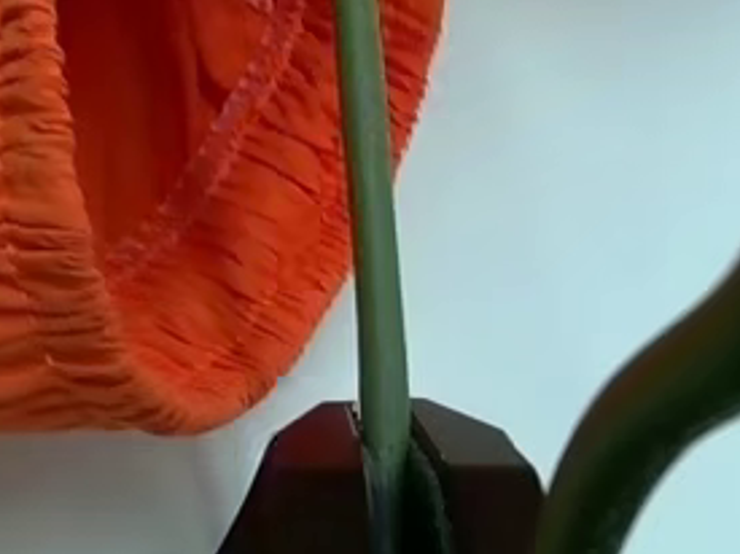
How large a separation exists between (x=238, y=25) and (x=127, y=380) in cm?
5.7

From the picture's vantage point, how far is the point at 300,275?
13.3 centimetres

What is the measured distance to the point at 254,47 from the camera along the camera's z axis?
13.6 centimetres

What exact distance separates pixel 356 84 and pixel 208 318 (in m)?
0.044

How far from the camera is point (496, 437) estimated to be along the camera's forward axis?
0.081m

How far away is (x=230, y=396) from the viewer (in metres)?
0.126

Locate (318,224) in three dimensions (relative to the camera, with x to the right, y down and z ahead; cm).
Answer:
(-0.7, -0.6, 13.4)

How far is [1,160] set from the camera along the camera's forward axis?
0.301 feet

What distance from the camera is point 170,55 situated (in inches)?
5.34

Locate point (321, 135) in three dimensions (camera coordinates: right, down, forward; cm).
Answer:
(-0.6, -1.8, 13.6)

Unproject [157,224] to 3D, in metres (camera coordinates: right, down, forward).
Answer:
(-0.027, -0.006, 0.131)

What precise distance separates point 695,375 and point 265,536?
32 millimetres

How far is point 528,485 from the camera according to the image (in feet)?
0.242

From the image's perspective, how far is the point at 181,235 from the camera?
0.431 feet

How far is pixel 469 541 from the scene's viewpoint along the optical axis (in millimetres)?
69
